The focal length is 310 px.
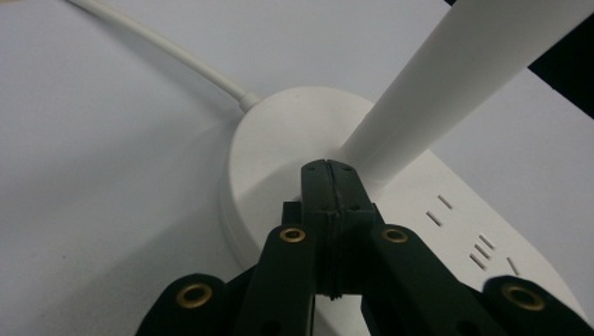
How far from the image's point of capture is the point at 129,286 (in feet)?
0.352

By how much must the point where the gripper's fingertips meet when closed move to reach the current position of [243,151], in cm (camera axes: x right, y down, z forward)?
(-3.0, -1.4, 0.2)

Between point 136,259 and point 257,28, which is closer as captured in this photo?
point 136,259

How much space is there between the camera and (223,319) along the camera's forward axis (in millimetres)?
53

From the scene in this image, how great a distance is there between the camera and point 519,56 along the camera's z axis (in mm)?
64

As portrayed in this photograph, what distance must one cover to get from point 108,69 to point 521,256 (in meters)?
0.214

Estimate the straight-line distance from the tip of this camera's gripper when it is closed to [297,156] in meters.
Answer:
0.018

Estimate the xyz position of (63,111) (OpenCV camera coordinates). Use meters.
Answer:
(-0.102, -0.025, 0.132)

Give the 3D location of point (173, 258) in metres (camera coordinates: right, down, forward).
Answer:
(-0.048, 0.035, 0.116)

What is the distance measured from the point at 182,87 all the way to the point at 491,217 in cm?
16.5

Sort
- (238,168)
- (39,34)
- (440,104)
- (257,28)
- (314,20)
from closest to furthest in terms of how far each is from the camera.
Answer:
1. (440,104)
2. (238,168)
3. (39,34)
4. (257,28)
5. (314,20)

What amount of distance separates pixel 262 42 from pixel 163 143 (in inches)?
3.94

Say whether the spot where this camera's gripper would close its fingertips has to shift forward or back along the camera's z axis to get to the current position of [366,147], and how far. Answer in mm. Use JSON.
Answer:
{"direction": "back", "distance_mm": 23}

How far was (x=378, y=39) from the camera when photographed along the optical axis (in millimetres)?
246

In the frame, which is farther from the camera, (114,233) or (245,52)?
(245,52)

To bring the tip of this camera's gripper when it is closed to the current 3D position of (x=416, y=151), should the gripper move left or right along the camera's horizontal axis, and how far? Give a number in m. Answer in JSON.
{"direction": "right", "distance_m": 0.028}

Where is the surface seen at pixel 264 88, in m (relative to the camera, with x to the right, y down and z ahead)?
(-0.019, -0.046, 0.178)

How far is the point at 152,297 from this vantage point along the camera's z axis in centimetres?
10.8

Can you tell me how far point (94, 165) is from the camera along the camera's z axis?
12.4 centimetres

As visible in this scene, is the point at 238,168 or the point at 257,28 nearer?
the point at 238,168

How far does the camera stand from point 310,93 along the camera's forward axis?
0.471 feet

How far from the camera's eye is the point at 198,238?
0.403 ft

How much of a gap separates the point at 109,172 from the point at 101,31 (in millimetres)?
87

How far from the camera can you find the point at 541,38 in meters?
0.061

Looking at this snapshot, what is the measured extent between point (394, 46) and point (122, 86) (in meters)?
0.202

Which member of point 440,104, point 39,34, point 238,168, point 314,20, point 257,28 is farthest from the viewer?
point 314,20
